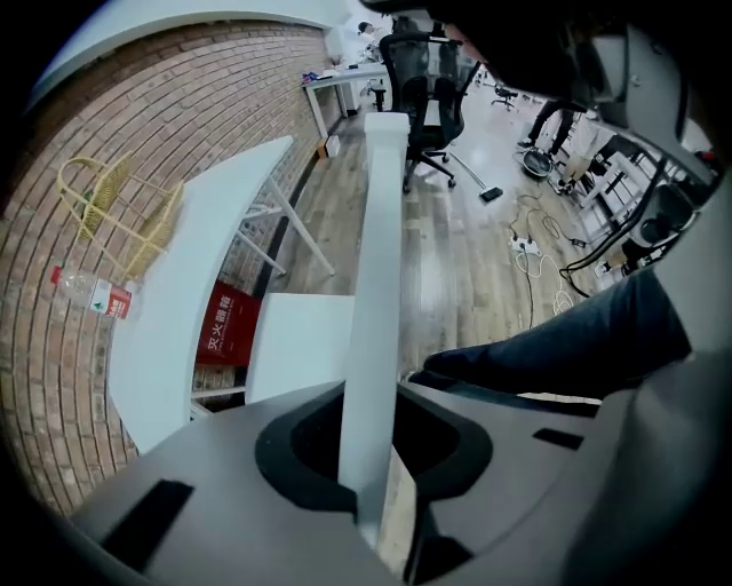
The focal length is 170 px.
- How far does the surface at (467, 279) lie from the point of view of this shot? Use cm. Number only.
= 92.2
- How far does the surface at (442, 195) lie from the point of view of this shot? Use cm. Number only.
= 117.3
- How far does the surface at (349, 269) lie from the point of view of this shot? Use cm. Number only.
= 103.6
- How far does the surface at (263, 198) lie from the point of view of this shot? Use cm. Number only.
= 95.9
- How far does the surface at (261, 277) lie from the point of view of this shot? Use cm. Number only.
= 102.7
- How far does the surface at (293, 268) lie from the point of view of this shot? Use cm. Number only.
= 109.6
